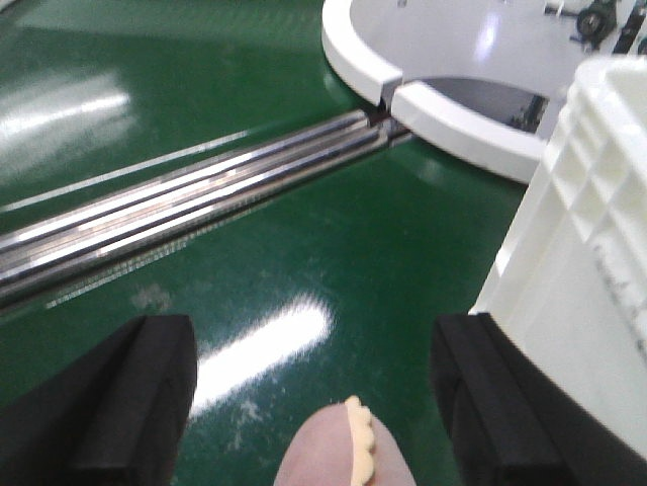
> Which is closer to where the photo was taken from, point x=57, y=31 or point x=322, y=228?
point x=322, y=228
> What depth would a depth sensor at the camera report for point x=609, y=165?
21.8 cm
> Which is the more distant of point x=428, y=226 and point x=326, y=460?
point x=428, y=226
> distance camera point x=56, y=365
36.9 cm
> Point x=351, y=453 — depth?
26.0 cm
